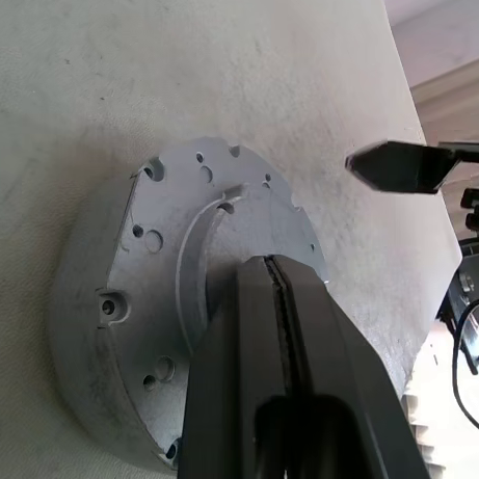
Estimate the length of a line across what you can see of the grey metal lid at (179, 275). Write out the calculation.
Real size ~ 9.9 cm
Edge pixels: (71, 409), (270, 164)
Apparent size = sqrt((270 - 71)**2 + (409 - 164)**2) = 316 px
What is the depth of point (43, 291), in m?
0.110
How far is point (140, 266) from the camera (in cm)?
9.4
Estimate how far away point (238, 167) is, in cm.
13.3
